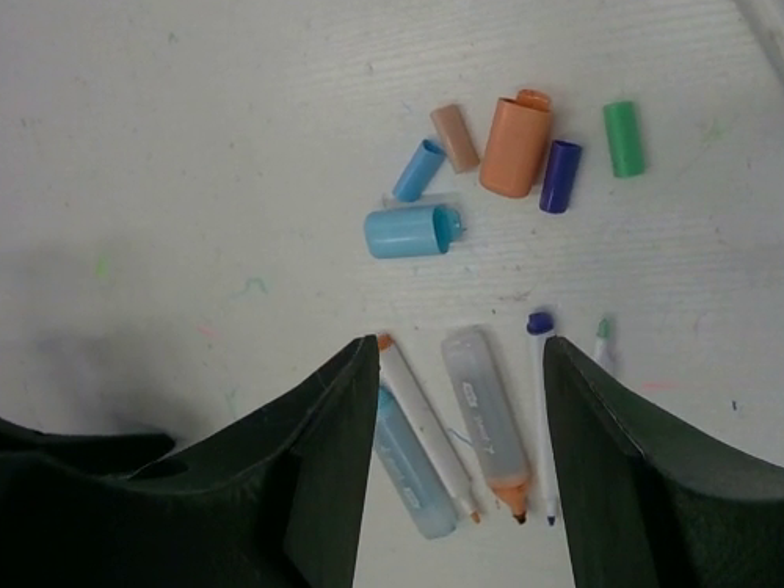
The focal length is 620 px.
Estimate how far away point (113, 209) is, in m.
0.398
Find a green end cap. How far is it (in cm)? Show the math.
Position in the image: (621, 113)
Edge pixels: (618, 102), (630, 176)
Span in the image = √((630 − 618)² + (176 − 102)²) = 75 px
True span ≈ 3.0 cm
Distance from the camera = focal length × true span / span in the image = 620 × 3.0 / 75 = 24.8 cm
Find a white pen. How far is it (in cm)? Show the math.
Position in the image: (395, 372)
Edge pixels: (378, 341), (479, 521)
Span in the image = √((479 − 378)² + (521 − 341)²) = 206 px
True span ≈ 11.1 cm
Distance from the camera = focal length × true span / span in the image = 620 × 11.1 / 206 = 33.4 cm
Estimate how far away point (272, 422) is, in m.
0.089
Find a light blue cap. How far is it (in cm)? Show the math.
Position in the image: (406, 231)
Edge pixels: (366, 235), (463, 228)
Span in the image = √((463 − 366)² + (235 − 228)²) = 97 px
True span ≈ 4.7 cm
Distance from the camera = focal length × true span / span in the image = 620 × 4.7 / 97 = 30.0 cm
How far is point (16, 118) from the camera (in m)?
0.417
